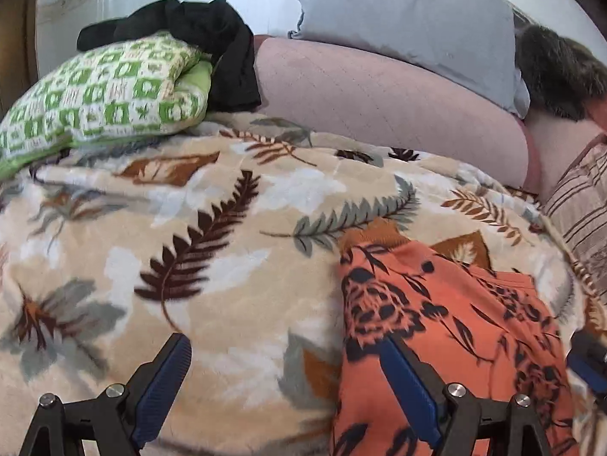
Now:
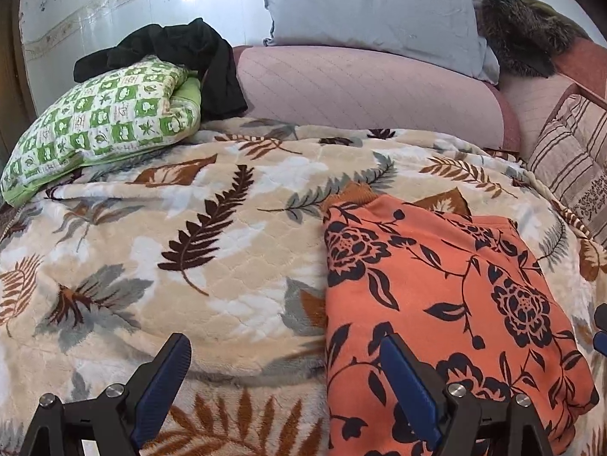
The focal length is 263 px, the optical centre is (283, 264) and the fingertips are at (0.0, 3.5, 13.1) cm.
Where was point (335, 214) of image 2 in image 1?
[358, 257]
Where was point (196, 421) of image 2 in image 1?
out of view
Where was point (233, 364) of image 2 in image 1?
[218, 444]
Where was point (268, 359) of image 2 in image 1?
[260, 441]
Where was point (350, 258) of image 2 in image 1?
[377, 325]
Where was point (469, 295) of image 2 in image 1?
[496, 388]
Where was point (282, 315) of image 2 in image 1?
[279, 380]
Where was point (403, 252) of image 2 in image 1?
[437, 327]
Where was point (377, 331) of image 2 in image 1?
[399, 436]
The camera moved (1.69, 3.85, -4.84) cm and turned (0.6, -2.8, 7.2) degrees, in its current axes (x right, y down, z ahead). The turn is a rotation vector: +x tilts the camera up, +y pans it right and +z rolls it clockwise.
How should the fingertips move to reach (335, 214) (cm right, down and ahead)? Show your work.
Match in image 1: (358, 257)
Lens distortion: small
Corrected for the turn = (358, 257) rotated by (-0.6, 2.8, -7.2) degrees = (371, 249)
Parallax in x = 371 - 335 = 36 px
Pixels from centre = 371 - 283 = 88 px
Depth = (focal length * move right - pixels from centre * move ahead) / parallax = (263 * 1.69 - 88 * (-4.84)) / 36 = (444.47 - (-425.92)) / 36 = 870.39 / 36 = 24.2 cm
Right of the camera ~ 4.9 cm
Down from the camera ~ -4.7 cm
Offset = (right, down, depth) - fingertips = (4.9, -4.7, 24.2) - (0.0, 3.5, 13.1) = (4.9, -8.2, 11.1) cm
Is that point where the fingertips would close? no
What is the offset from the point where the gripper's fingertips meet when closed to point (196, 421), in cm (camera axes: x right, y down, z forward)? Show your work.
Match in image 1: out of view, so can't triangulate
Depth ~ 15.2 cm
Right of the camera ~ -6.0 cm
Down from the camera ~ 10.8 cm
Offset = (right, down, depth) - fingertips = (-6.0, 10.8, 15.2) - (0.0, 3.5, 13.1) = (-6.0, 7.3, 2.1) cm
Is that point where the fingertips would close? no
